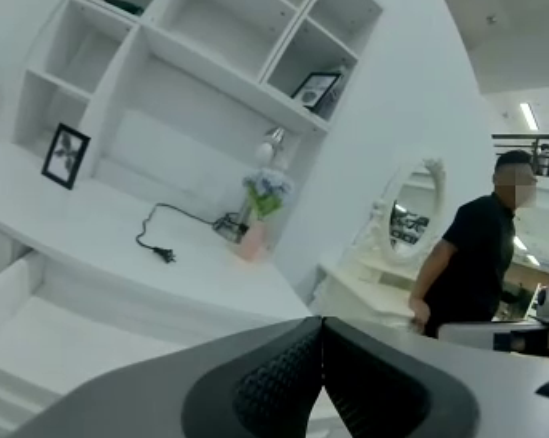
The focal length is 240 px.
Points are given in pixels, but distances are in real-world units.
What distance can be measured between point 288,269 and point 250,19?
111.8 centimetres

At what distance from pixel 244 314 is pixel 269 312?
0.208ft

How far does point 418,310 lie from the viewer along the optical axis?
892 millimetres

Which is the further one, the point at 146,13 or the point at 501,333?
the point at 146,13

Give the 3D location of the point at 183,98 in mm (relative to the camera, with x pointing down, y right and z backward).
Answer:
(-456, -365, -861)

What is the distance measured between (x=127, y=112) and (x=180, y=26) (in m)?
0.392

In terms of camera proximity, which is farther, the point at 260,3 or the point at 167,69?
the point at 167,69

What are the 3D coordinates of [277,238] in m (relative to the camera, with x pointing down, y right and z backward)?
(0.070, 0.010, -0.850)

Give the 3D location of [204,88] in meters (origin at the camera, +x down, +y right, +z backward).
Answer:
(-0.501, -0.290, -0.870)

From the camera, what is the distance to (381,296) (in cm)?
99.8

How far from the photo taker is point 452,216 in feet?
4.797

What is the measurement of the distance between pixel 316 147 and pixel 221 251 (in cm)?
47.8

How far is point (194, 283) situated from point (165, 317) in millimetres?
110

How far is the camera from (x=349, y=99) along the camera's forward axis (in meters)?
1.026

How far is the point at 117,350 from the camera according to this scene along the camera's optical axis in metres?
0.378

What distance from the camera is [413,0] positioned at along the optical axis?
0.979 m

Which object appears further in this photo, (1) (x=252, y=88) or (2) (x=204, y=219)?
(2) (x=204, y=219)

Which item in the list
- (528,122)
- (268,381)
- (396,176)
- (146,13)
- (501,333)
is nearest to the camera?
(268,381)

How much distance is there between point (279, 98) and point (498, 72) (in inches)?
211.52

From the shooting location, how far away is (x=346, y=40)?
91.7 centimetres

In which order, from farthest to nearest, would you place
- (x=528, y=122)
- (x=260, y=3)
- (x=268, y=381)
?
(x=528, y=122) > (x=260, y=3) > (x=268, y=381)

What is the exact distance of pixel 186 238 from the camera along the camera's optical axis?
708 mm

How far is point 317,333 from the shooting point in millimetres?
98
